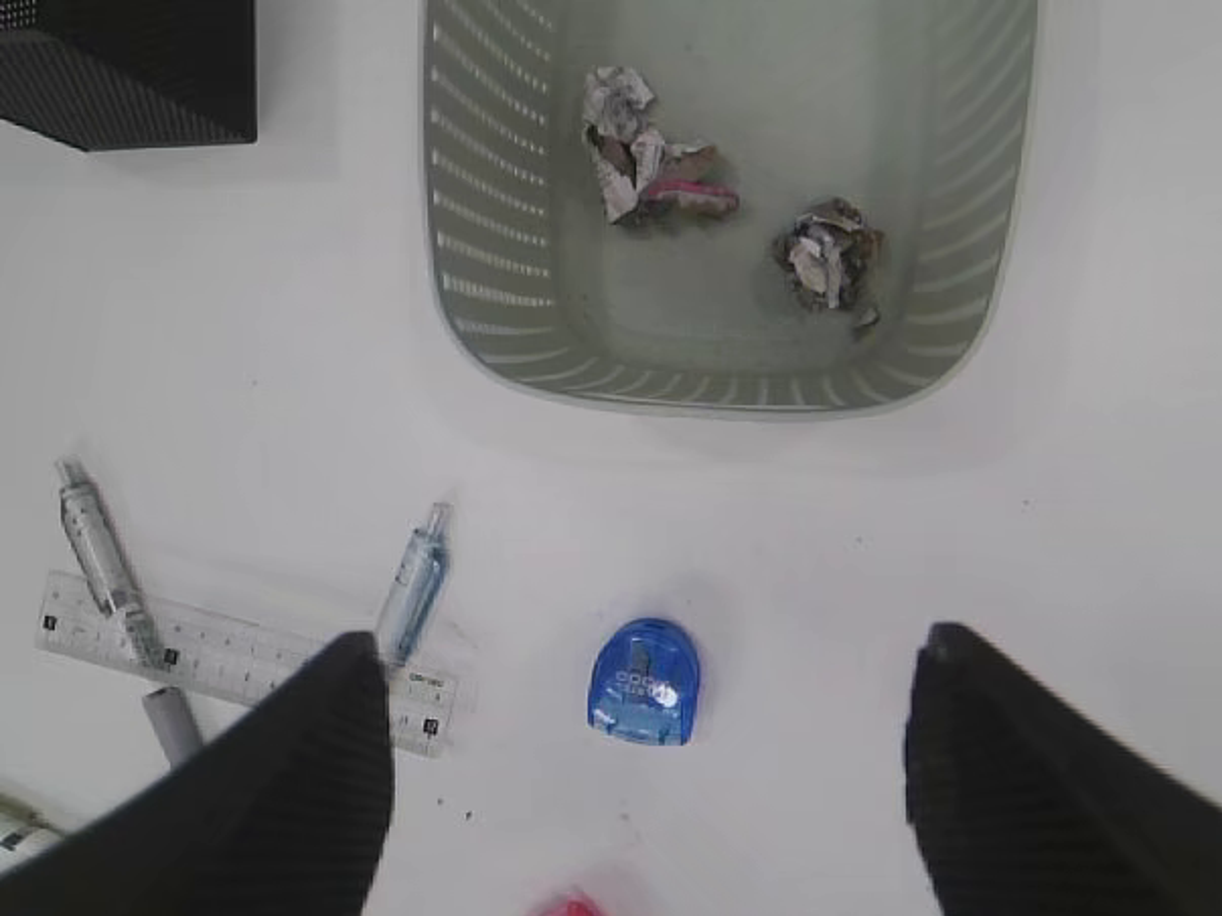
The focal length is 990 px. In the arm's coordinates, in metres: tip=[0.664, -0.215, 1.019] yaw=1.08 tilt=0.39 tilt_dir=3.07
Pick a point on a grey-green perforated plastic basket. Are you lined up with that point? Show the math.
Grey-green perforated plastic basket: pixel (876, 102)
Where the gripper would land: (739, 473)
Gap right in the image: about 0.044 m
Gap up in the image: about 0.125 m
Image right, in the arm's axes = (cos(yaw), sin(yaw)) = (cos(1.08), sin(1.08)) = (0.471, 0.882)
Image up, in the arm's axes = (-sin(yaw), cos(yaw)) = (-0.882, 0.471)
Move = gap right * image right + gap up * image up = 0.044 * (0.471, 0.882) + 0.125 * (-0.882, 0.471) = (-0.090, 0.098) m
Target = tip + move = (0.664, -0.215) + (-0.090, 0.098) = (0.574, -0.117) m
Distance to move = sqrt((-0.090)^2 + 0.098^2) = 0.133 m
Lined up (within 0.02 m)? 0.133 >= 0.02, so no
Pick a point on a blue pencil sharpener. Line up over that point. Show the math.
Blue pencil sharpener: pixel (645, 677)
Where the gripper would land: (739, 473)
Gap right in the image: about -0.030 m
Gap up in the image: about -0.067 m
Image right, in the arm's axes = (cos(yaw), sin(yaw)) = (cos(1.08), sin(1.08)) = (0.471, 0.882)
Image up, in the arm's axes = (-sin(yaw), cos(yaw)) = (-0.882, 0.471)
Move = gap right * image right + gap up * image up = -0.030 * (0.471, 0.882) + (-0.067) * (-0.882, 0.471) = (0.045, -0.058) m
Target = tip + move = (0.664, -0.215) + (0.045, -0.058) = (0.709, -0.273) m
Distance to move = sqrt(0.045^2 + (-0.058)^2) = 0.073 m
Already lined up (within 0.02 m)? 0.073 >= 0.02, so no
